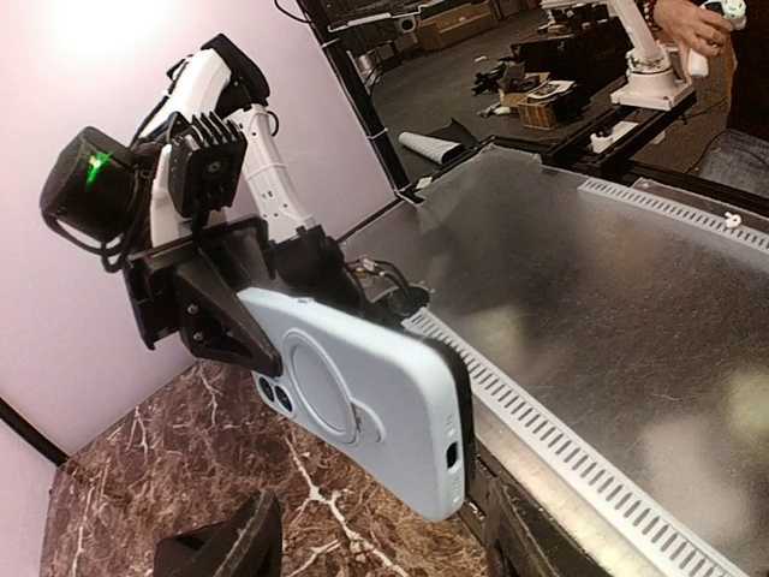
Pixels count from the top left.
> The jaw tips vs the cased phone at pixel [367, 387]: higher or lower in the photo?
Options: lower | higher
lower
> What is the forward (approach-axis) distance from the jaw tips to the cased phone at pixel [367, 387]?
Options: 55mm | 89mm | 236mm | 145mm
55mm
